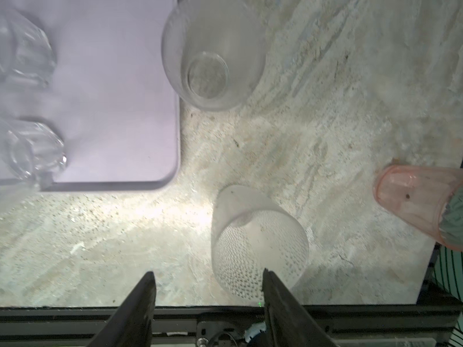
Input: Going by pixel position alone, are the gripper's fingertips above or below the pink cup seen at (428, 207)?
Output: below
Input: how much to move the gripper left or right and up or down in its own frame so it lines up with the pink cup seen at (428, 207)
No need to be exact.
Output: 8 inches right and 1 inch down
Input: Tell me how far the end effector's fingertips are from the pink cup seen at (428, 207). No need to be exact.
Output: 9 inches
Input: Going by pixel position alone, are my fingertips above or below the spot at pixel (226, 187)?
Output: below
